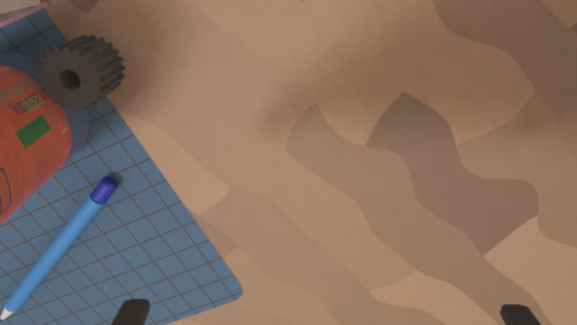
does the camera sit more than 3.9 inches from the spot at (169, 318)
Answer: Yes.
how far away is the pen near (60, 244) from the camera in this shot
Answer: 7.5 inches.
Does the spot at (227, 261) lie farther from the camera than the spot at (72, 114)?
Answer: Yes.
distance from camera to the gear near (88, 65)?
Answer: 5.4 inches.
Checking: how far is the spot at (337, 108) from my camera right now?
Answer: 6.5 inches.
